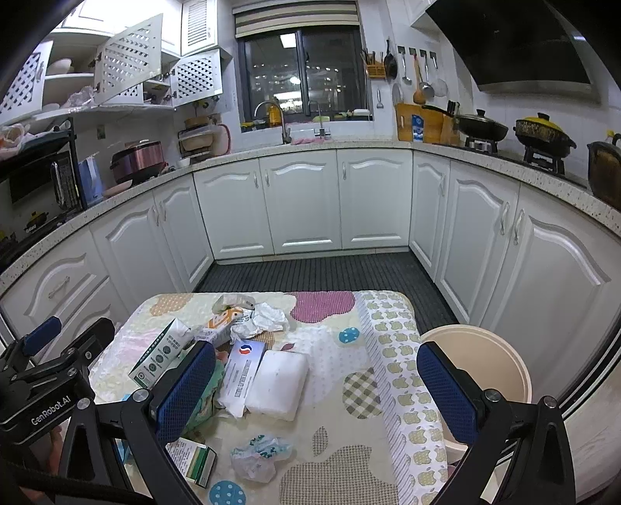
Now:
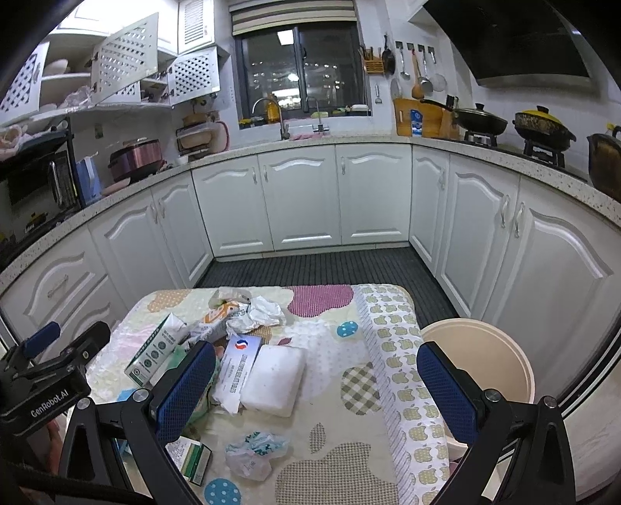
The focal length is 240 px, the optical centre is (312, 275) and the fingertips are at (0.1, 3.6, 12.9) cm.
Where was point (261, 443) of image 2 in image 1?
[266, 446]
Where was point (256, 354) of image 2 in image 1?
[260, 359]
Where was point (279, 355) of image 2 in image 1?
[282, 360]
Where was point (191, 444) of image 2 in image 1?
[196, 447]
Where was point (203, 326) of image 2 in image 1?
[208, 331]
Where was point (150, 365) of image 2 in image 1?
[155, 369]
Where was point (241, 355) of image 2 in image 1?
[245, 360]
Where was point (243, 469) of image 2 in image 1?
[248, 472]
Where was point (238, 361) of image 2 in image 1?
[242, 366]
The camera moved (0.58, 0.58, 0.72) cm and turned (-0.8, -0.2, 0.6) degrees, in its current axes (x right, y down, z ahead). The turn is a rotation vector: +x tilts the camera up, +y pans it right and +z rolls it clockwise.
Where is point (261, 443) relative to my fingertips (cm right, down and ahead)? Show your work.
In image 1: (266, 446)
Lens distortion: too large to triangulate
Depth by eye: about 19.1 cm
Right of the camera: about -5.0 cm
Down from the camera: about 16.6 cm
Offset = (right, down, depth) - fingertips = (-5.0, 16.6, 19.1) - (0.1, 3.6, 12.9) = (-5.1, 13.0, 6.2) cm
If I closed now, would that point be between the fingertips? no
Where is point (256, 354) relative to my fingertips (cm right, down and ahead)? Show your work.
In image 1: (260, 359)
Lens distortion: small
Corrected for the turn = (260, 359) rotated by (0.8, 0.2, -0.6) degrees = (262, 356)
Parallax in x = 262 - 256 = 6 px, too small to triangulate
Depth by eye: about 30.2 cm
Right of the camera: about -7.4 cm
Down from the camera: about 10.5 cm
Offset = (right, down, depth) - fingertips = (-7.4, 10.5, 30.2) - (0.1, 3.6, 12.9) = (-7.5, 6.9, 17.3) cm
If I closed now, would that point be between the fingertips? no
